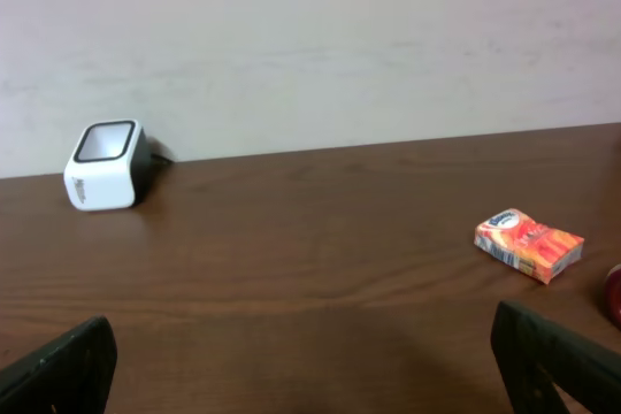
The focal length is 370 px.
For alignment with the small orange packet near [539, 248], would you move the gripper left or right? right
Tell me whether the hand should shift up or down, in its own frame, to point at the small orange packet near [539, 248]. down
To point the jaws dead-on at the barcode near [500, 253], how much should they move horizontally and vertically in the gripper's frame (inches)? 7.7 to the right; 4.6 down
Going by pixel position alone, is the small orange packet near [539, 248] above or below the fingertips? above
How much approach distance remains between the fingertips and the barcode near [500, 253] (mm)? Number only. 232
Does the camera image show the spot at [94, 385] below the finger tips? yes
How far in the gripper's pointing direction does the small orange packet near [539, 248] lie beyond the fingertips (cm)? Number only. 21.3
